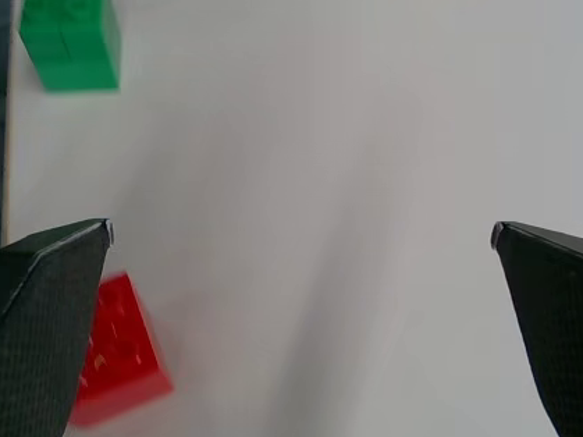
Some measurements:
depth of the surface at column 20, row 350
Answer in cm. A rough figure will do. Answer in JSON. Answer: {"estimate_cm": 6}
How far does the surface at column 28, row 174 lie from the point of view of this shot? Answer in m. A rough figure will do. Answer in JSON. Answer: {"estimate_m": 0.22}
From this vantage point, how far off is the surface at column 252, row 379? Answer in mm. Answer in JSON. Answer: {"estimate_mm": 192}
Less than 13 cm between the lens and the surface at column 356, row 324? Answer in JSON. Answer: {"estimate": false}
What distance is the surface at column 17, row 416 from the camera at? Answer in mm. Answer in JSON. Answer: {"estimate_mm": 63}
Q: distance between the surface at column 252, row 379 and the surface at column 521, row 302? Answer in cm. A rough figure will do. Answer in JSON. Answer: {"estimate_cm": 12}
